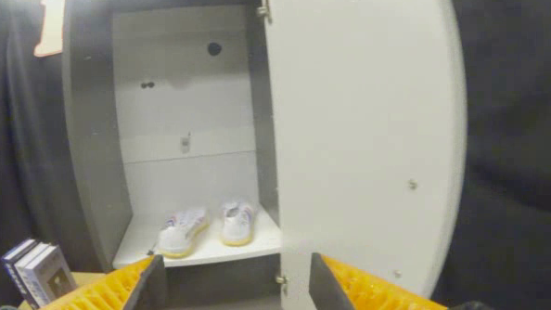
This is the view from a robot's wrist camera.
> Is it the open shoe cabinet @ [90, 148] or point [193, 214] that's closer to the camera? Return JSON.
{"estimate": "open shoe cabinet @ [90, 148]"}
